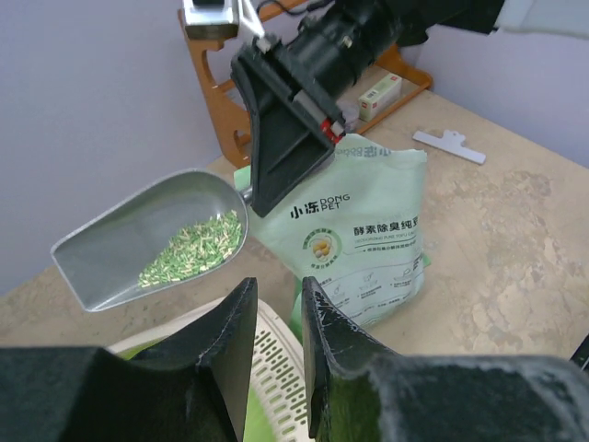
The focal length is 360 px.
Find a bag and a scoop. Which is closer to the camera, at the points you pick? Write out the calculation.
Bag: at (344, 229), depth ≈ 40.7 cm
Scoop: at (101, 258), depth ≈ 26.0 cm
Depths: 26.0 < 40.7
Closer: scoop
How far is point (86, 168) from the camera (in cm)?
61.9
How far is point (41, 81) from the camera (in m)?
0.507
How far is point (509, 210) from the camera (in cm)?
64.1
